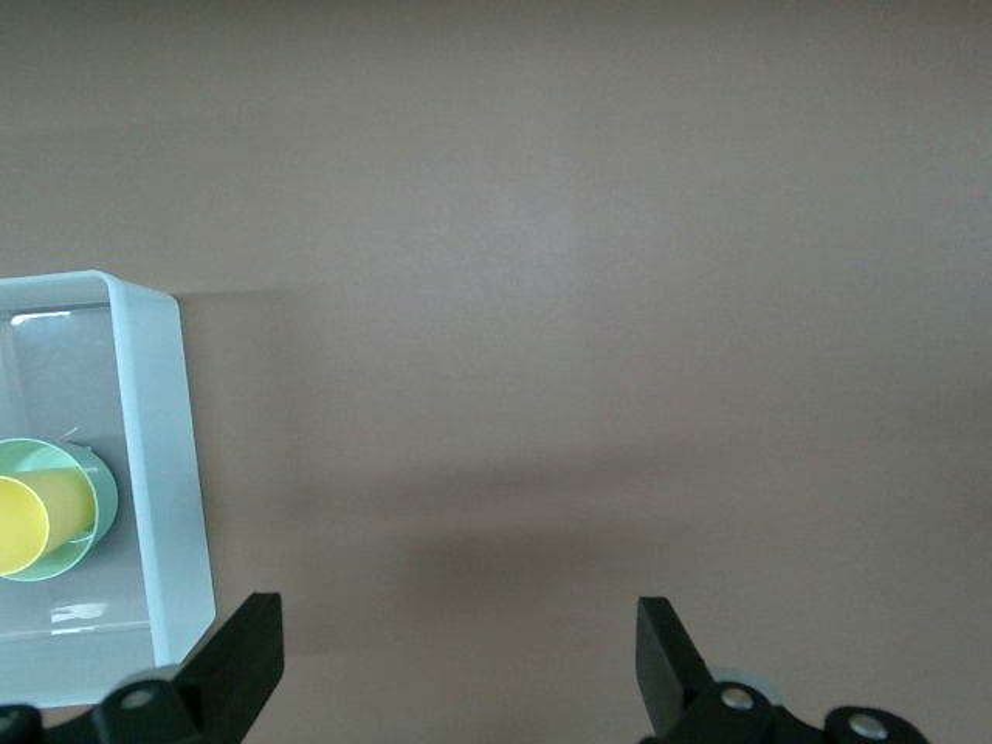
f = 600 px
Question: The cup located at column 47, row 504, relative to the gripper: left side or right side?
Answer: Left

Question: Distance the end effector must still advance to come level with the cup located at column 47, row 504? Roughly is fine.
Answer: 0.28 m

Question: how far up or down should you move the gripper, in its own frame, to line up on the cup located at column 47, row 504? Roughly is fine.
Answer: Down by 0.06 m

